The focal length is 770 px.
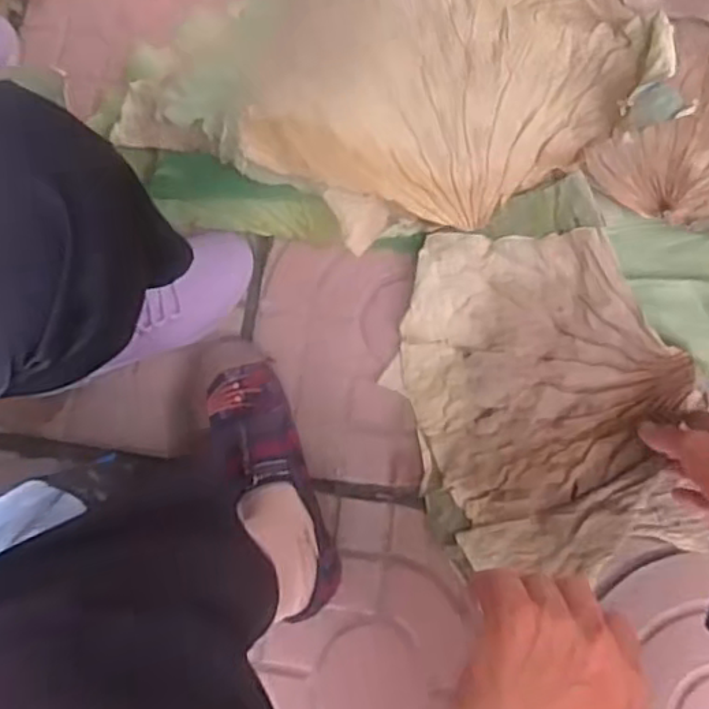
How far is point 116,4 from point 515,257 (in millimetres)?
505

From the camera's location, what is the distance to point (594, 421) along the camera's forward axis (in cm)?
70.1

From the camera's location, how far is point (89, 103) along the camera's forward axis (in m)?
0.77

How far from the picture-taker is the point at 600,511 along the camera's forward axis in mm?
697

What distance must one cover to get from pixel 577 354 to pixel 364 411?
0.20 meters

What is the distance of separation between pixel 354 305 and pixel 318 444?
0.13 metres

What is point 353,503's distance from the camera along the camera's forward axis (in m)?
0.75

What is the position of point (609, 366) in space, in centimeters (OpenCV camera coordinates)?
(23.1, 0.4, 68.7)

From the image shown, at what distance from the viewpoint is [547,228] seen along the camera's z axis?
0.68 meters

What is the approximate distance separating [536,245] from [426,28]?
0.721ft

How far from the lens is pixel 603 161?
0.68m

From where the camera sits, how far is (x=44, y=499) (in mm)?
537

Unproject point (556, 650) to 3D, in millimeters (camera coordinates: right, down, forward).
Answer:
(86, 118, 347)

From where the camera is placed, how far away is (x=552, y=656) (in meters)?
0.34

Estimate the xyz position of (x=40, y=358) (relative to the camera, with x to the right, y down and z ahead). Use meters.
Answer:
(-0.145, -0.003, 0.376)

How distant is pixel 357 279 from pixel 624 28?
1.108ft

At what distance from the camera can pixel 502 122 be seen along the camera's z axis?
653 mm

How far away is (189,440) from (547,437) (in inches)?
13.00
